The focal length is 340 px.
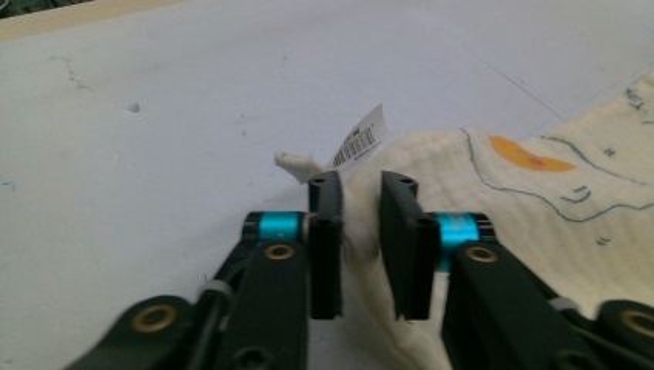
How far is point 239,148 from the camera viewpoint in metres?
0.152

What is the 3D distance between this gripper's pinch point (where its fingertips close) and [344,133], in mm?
56

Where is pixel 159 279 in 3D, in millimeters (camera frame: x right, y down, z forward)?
(-57, 33, 115)

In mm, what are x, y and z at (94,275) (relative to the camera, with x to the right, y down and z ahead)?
(-80, 32, 115)

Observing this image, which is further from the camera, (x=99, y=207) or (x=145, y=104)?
(x=145, y=104)

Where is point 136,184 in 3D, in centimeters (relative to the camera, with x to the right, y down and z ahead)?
(-7.9, 0.0, 13.9)

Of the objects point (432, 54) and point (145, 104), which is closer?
point (145, 104)

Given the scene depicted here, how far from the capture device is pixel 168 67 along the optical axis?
186 mm

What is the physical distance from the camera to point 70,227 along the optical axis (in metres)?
0.126

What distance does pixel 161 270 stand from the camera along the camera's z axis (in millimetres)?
117

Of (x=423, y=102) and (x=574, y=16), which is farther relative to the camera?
(x=574, y=16)

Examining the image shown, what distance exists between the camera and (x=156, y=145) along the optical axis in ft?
0.497

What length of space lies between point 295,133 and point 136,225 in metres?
0.077

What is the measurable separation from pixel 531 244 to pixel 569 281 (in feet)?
0.047

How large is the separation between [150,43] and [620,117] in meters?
0.266

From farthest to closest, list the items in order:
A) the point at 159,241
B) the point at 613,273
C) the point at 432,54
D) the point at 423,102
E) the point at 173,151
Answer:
the point at 432,54
the point at 423,102
the point at 173,151
the point at 159,241
the point at 613,273

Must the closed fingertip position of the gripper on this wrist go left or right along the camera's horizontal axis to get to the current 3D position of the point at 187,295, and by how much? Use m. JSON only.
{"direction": "left", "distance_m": 0.057}

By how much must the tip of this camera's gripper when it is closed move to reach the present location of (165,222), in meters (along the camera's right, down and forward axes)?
(-0.072, 0.008, 0.016)

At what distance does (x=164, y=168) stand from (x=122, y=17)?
0.139 m

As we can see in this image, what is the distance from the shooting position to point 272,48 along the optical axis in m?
0.200

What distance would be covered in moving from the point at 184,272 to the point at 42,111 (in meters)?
0.120

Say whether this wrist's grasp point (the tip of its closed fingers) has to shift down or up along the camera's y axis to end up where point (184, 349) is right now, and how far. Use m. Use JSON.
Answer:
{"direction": "down", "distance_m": 0.019}

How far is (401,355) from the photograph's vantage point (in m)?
0.088

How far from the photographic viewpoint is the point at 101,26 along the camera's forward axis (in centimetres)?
20.8

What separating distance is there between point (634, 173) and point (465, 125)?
73mm

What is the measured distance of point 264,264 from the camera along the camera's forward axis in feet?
0.213

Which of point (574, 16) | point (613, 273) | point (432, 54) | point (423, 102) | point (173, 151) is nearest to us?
point (613, 273)
